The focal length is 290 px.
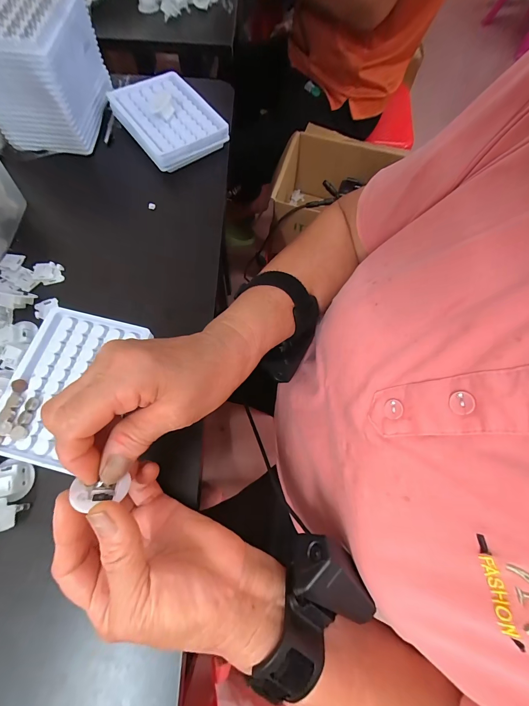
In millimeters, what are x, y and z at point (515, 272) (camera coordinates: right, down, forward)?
(129, -41, 151)

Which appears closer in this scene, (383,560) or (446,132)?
(383,560)

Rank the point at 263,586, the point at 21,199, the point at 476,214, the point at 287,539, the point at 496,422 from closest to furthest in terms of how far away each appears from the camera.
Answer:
the point at 496,422 < the point at 476,214 < the point at 263,586 < the point at 21,199 < the point at 287,539

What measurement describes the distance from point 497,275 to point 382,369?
0.08 metres

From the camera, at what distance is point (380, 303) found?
0.21 meters

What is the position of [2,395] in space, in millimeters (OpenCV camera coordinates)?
(-217, 35, 242)

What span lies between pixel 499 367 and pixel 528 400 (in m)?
0.02

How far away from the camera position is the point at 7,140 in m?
0.35

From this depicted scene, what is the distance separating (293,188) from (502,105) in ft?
2.29

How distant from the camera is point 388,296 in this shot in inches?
8.12

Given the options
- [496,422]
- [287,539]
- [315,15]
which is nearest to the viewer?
[496,422]

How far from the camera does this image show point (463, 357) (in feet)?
0.55

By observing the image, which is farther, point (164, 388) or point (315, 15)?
point (315, 15)

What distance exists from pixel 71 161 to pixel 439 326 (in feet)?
1.44

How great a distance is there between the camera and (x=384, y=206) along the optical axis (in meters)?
0.25

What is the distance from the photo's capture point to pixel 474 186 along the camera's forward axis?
17.3 cm

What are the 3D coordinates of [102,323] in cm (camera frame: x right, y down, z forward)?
(-15.1, -2.8, 27.3)

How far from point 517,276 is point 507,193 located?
0.151 feet

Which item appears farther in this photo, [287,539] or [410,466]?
[287,539]

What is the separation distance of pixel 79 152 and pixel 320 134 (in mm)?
490

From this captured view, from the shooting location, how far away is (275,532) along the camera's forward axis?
0.47m

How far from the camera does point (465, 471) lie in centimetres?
15.7

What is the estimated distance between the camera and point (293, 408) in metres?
0.32
